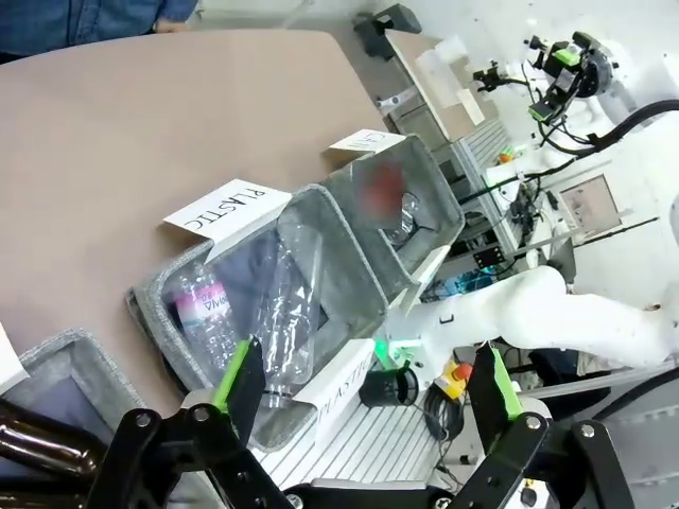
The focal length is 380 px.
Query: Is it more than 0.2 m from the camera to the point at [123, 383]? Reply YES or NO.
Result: YES
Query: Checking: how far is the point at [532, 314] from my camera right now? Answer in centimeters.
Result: 61.0 cm
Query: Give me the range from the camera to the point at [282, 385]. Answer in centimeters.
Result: 47.2 cm
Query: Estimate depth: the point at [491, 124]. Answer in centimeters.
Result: 227.7 cm
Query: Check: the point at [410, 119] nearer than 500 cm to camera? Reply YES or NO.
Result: YES
